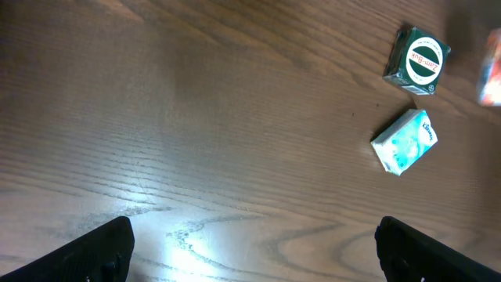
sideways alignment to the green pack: 8.0 in right
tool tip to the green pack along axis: 9.8 in
